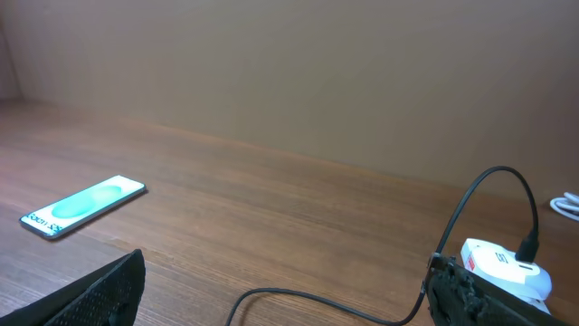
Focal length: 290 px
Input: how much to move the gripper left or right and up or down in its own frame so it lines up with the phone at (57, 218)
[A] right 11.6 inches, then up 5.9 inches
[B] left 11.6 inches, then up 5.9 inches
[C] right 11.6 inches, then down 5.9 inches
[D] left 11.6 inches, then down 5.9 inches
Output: D
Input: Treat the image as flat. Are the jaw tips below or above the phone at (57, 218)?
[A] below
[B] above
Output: A
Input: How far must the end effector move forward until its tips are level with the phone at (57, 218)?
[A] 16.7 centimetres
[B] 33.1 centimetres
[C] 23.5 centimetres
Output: C
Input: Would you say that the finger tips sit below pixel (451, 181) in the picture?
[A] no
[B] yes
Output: B
